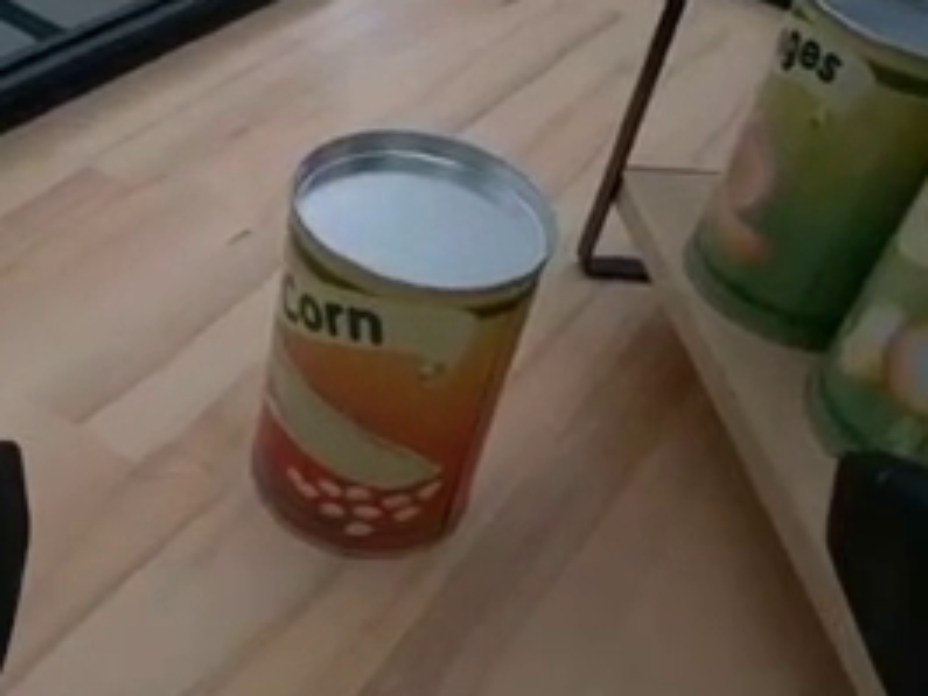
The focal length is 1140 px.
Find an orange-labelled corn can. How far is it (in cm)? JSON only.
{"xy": [418, 253], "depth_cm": 27.1}
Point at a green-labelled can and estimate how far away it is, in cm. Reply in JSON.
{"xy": [898, 29], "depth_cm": 29.8}
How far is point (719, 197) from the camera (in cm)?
35.6
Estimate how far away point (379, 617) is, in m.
0.308
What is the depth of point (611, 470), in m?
0.364
